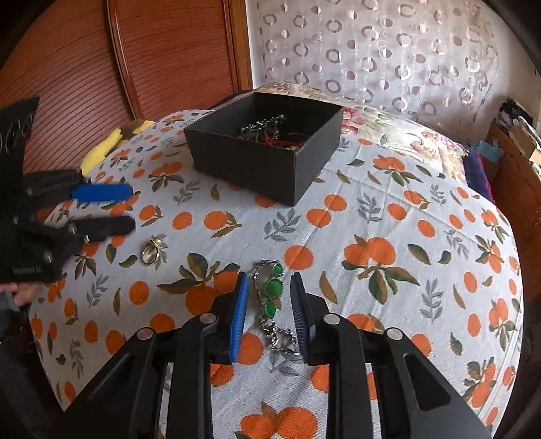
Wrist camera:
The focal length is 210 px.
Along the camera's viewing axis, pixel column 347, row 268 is 14.3cm out.
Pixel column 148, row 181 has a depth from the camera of 22.7cm.
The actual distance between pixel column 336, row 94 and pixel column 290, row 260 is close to 209.8cm.
